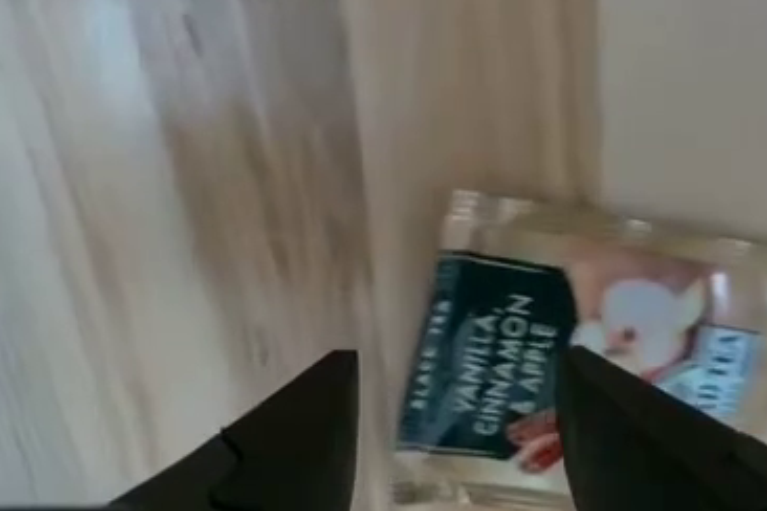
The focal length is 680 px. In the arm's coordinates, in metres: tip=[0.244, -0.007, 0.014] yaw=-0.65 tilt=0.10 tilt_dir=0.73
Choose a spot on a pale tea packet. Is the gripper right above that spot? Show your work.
Pale tea packet: pixel (682, 300)
Spot straight below the gripper: (449, 330)
Gap right in the picture ≈ 0.046 m
Gap up in the picture ≈ 0.005 m
Picture right, in the arm's axes = (cos(yaw), sin(yaw)) = (cos(-0.65), sin(-0.65)) = (0.796, -0.605)
Picture up, in the arm's axes = (-sin(yaw), cos(yaw)) = (0.605, 0.796)
Move = gap right * picture right + gap up * picture up = 0.046 * (0.796, -0.605) + 0.005 * (0.605, 0.796) = (0.040, -0.024) m
Target = tip + move = (0.244, -0.007) + (0.040, -0.024) = (0.284, -0.031) m
Distance to move = sqrt(0.040^2 + (-0.024)^2) = 0.047 m
Lined up (within 0.02 m)? 0.047 >= 0.02, so no
